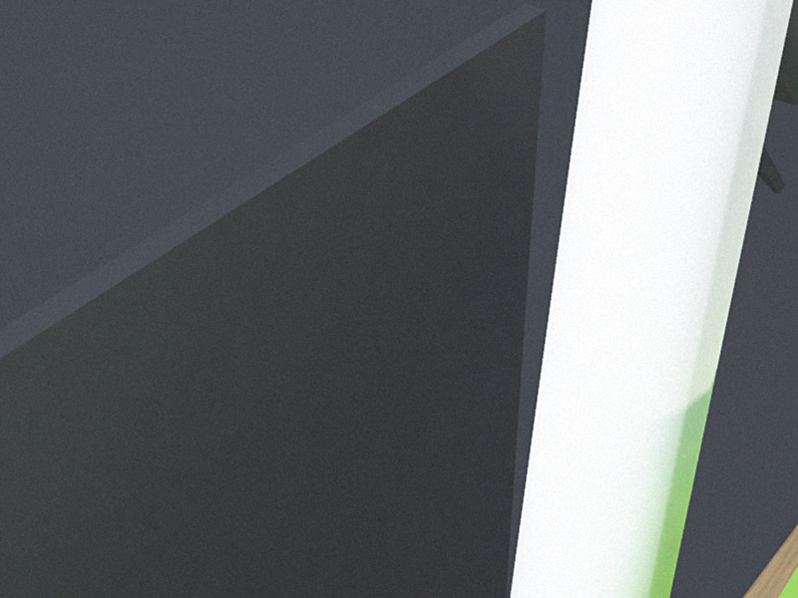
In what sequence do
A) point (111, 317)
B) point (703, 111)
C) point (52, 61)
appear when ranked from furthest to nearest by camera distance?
point (52, 61) → point (111, 317) → point (703, 111)

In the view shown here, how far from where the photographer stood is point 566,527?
0.41m

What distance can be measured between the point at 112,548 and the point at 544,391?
574mm

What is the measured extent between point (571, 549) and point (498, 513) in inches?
39.98

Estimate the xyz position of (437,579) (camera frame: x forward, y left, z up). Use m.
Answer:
(1.361, -0.036, -0.266)

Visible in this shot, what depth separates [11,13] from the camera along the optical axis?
301.1 cm

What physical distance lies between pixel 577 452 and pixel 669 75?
0.374 feet

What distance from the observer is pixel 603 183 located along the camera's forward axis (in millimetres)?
366

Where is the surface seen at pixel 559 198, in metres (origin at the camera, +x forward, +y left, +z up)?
(2.442, -0.272, 0.170)

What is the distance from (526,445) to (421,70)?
0.99 metres

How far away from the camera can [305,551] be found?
1.13 meters

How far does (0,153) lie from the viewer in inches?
100.63

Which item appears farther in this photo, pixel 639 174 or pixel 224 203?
pixel 224 203

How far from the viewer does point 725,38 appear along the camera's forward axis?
339 mm

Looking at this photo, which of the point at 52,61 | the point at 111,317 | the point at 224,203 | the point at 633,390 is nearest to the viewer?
the point at 633,390

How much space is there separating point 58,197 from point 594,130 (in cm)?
217.3

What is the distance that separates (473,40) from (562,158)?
4.877 feet

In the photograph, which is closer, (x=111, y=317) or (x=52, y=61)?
(x=111, y=317)

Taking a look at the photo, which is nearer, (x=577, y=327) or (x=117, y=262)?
(x=577, y=327)

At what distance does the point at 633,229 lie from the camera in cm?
36.6

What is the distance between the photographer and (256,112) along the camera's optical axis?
8.788 ft

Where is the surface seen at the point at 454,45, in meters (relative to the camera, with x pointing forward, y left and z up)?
(2.898, -0.112, 0.511)

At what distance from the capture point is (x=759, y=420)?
1.99 meters
